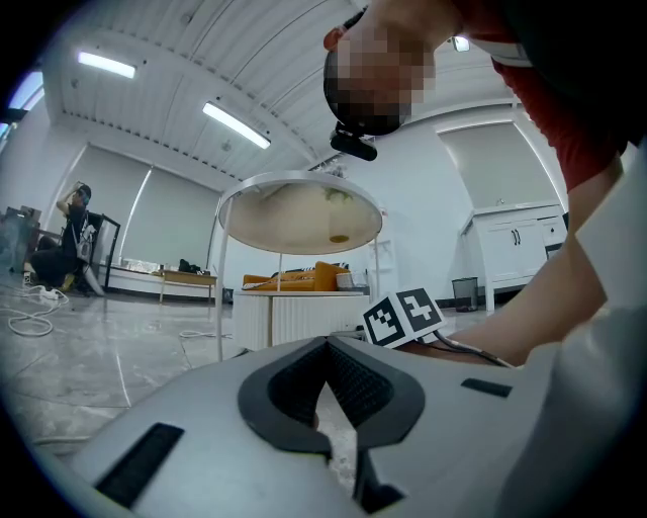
distance from camera to the spot at pixel <252, 308>:
0.34 m
farther from lens, the spot at pixel <388, 157> or the spot at pixel <198, 301>:
The spot at pixel <198, 301>
lens-to-spot at pixel <419, 200> distance:
1.68 m
lens-to-spot at pixel <431, 132> distance:
1.64 m
the spot at pixel <265, 152> distance from viewpoint:
2.55 m
true distance the spot at pixel <252, 308> to the spot at pixel <431, 132>:
3.03 m
the spot at pixel <419, 200> distance from the spot at pixel <358, 171>:
1.12 m
3D distance between the spot at pixel <265, 152> and the spot at pixel <388, 157>:
2.29 m
